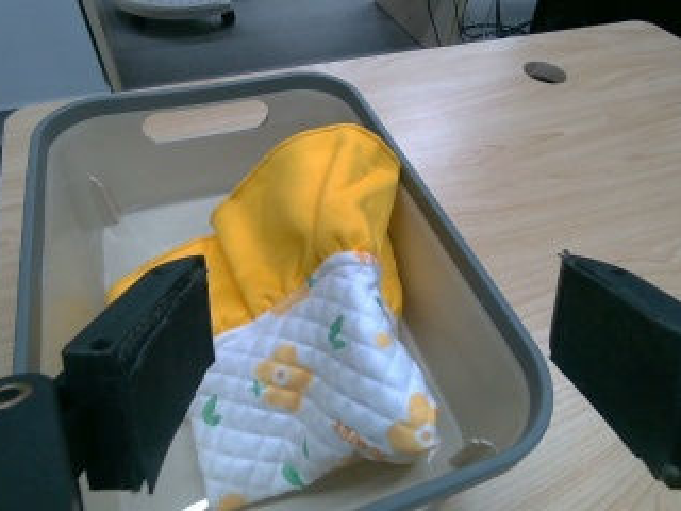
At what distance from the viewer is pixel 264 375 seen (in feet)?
0.71

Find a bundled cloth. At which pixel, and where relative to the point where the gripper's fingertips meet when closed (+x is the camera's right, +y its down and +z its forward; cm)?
[309, 277], offset (-2.3, 0.3, 11.1)

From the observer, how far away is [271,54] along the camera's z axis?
166.5 centimetres

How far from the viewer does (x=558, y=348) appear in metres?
0.10

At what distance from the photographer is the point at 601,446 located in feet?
0.84

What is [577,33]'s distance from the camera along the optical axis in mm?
602

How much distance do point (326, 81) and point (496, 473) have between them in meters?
0.25

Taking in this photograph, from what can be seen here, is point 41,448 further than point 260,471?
No

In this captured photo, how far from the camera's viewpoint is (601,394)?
0.09 meters

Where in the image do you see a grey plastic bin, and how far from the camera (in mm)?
[509,360], 200 mm

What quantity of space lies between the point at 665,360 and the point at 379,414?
0.13m

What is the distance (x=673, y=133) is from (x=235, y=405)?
0.50 metres

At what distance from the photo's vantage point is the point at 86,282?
259mm

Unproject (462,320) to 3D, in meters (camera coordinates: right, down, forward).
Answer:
(0.060, 0.032, 0.228)

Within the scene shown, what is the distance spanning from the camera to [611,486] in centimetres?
24.2

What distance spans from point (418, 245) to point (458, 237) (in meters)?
0.03

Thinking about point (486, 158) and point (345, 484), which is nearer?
point (345, 484)

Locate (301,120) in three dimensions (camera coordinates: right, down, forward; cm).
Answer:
(-2.8, -9.6, 32.8)

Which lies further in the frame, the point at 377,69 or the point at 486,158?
the point at 377,69
